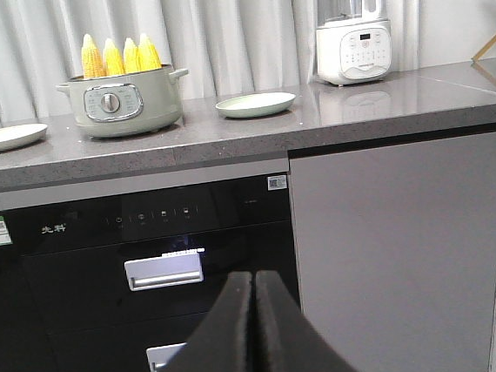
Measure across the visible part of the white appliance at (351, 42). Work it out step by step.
True span ≈ 21.4 cm
Edges: (317, 43), (391, 41)
Apparent span = √((391 − 317)² + (43 − 41)²) = 74 px
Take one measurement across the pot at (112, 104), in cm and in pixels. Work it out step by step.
True span ≈ 23.7 cm
Edges: (72, 110), (179, 95)
Apparent span = √((179 − 72)² + (110 − 95)²) = 108 px
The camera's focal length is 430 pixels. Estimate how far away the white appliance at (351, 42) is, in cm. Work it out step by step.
Distance = focal length × true span / apparent span = 430 × 21.4 / 74 = 124.4 cm
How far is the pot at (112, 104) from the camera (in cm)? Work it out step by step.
Distance = focal length × true span / apparent span = 430 × 23.7 / 108 = 94.4 cm
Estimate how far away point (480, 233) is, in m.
0.970
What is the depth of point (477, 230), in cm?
96.7
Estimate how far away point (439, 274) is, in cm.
100.7
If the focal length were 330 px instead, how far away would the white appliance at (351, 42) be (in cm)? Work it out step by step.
Distance = focal length × true span / apparent span = 330 × 21.4 / 74 = 95.4 cm
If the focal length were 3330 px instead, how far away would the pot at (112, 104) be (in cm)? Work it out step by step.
Distance = focal length × true span / apparent span = 3330 × 23.7 / 108 = 730.8 cm
